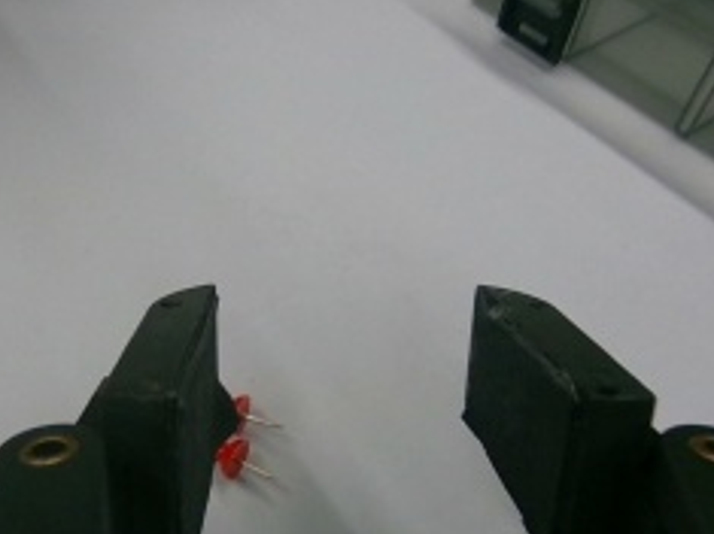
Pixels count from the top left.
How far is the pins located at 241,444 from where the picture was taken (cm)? ~14.4 centimetres
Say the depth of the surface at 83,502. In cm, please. ~5.7 centimetres
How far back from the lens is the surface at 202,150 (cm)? ~20.6 centimetres
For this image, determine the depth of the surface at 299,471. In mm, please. ~144 millimetres
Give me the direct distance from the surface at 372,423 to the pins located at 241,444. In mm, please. ~31 millimetres
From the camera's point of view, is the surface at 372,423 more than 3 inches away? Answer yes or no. yes
